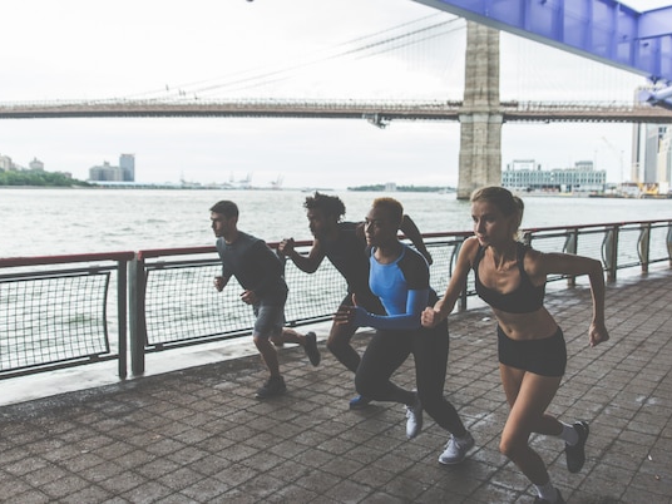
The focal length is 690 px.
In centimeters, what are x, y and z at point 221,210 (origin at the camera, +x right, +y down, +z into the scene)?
(-79, -29, 483)

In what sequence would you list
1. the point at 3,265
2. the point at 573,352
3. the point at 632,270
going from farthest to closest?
the point at 632,270, the point at 573,352, the point at 3,265

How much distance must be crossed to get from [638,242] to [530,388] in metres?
10.7

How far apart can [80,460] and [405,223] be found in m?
2.31

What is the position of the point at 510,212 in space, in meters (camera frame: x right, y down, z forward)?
(0.76, -0.17, 3.00)

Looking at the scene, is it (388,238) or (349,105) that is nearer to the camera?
(388,238)

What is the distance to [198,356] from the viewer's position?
19.7 feet

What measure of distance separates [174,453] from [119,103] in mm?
64764

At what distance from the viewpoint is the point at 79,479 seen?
139 inches

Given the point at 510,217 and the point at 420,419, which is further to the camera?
the point at 420,419

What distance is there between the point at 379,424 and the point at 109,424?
1.67 m

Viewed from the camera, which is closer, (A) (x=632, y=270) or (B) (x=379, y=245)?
(B) (x=379, y=245)

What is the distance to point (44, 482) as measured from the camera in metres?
3.50

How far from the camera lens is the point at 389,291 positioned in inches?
142

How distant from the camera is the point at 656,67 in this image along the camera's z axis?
45.6 ft

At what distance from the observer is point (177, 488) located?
344cm

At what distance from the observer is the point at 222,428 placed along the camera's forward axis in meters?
4.28

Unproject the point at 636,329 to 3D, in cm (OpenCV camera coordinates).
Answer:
(319, 82, 728)

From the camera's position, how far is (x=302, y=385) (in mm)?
5194

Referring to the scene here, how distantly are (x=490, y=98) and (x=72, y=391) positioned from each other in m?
62.3

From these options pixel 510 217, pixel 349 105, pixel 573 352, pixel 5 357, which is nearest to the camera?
pixel 510 217

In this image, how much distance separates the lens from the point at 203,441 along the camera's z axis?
4049 millimetres

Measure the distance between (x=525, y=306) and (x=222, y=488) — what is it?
68.0 inches
